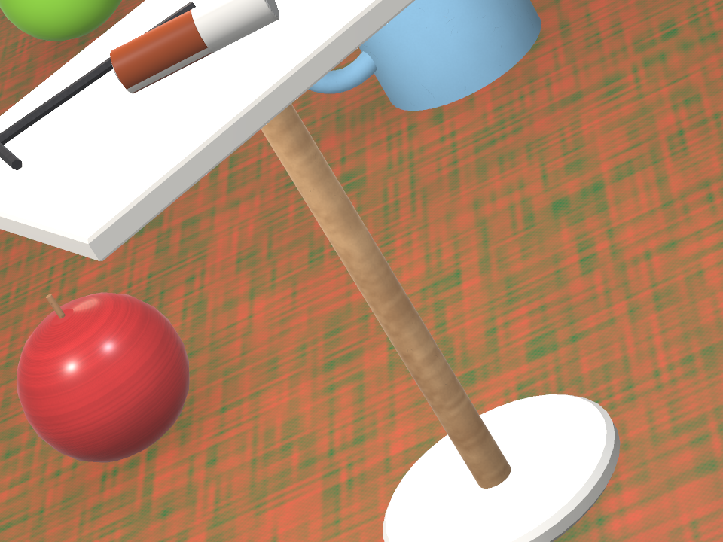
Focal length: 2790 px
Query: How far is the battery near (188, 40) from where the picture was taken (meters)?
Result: approximately 0.815 m
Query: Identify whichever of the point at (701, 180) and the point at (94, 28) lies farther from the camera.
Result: the point at (94, 28)
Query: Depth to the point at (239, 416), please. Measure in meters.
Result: approximately 1.055 m
